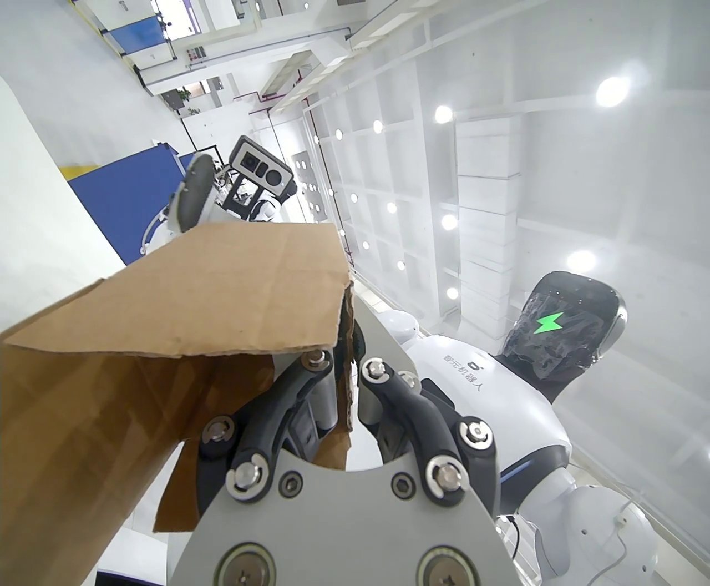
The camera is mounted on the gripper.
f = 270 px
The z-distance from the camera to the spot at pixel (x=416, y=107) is 4.80 m.
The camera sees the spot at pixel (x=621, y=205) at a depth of 3.08 m.
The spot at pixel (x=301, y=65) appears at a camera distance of 6.57 m.
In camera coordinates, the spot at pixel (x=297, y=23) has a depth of 5.01 m.
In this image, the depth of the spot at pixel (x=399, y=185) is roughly 5.97 m.
